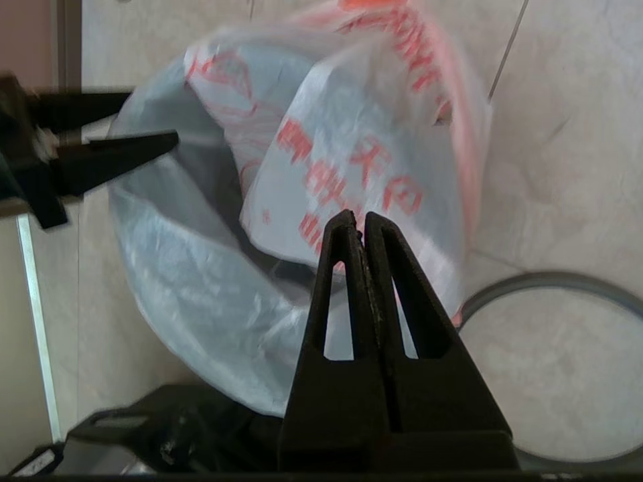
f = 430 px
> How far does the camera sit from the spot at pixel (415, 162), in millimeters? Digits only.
206
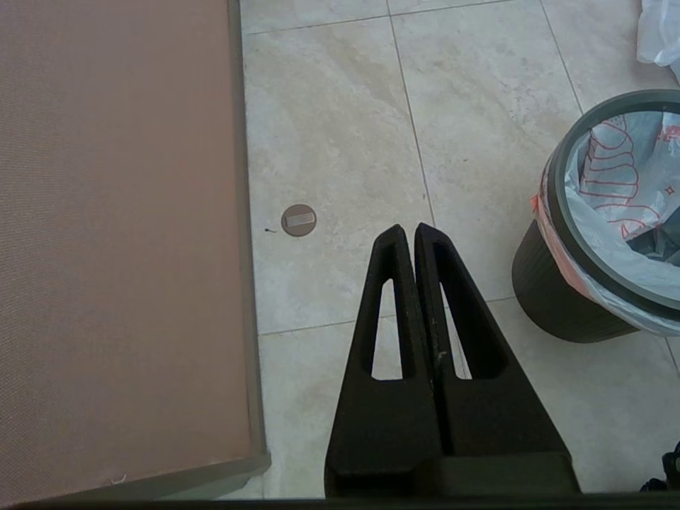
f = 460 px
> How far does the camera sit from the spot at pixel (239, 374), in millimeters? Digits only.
608
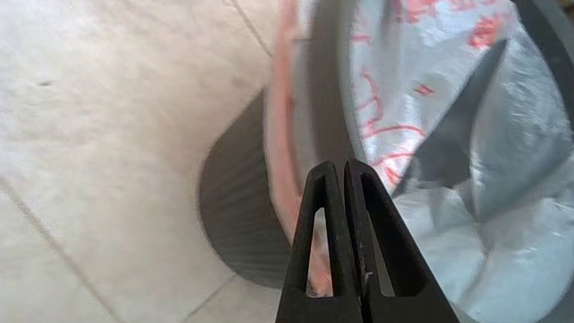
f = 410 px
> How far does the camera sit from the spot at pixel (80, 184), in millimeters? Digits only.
383
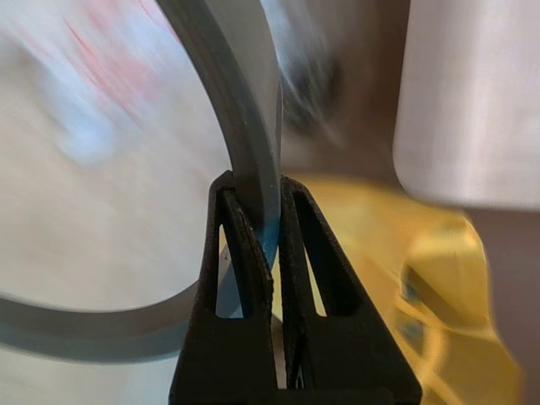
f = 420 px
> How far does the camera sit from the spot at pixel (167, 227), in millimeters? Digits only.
606
